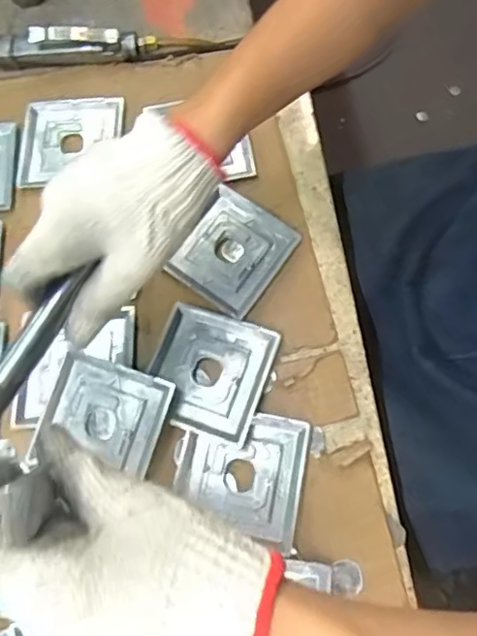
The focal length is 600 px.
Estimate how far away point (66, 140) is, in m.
0.546
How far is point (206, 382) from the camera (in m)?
0.457
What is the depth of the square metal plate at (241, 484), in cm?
43.6
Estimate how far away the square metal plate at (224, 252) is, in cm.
49.9
